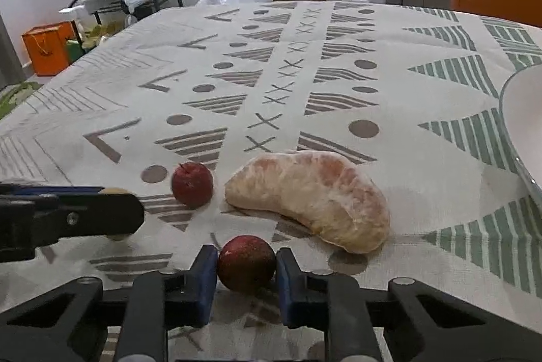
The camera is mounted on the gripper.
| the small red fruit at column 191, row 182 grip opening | 2cm |
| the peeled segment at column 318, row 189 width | 4cm |
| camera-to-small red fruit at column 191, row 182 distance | 20cm |
